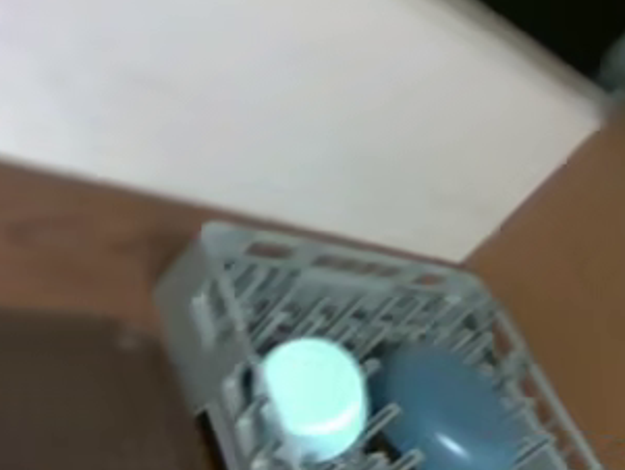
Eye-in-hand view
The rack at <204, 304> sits 648 millimetres from the camera.
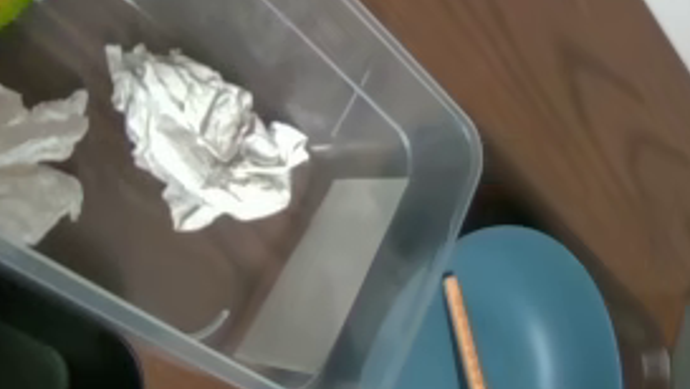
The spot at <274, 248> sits 376 millimetres from the camera.
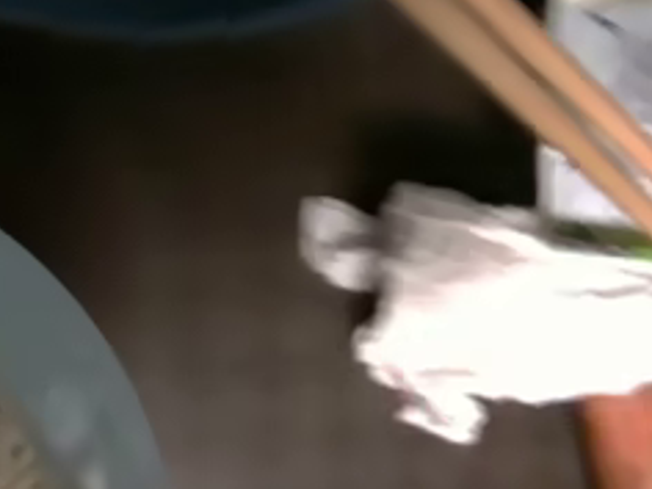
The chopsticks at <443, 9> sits 160 millimetres from the camera.
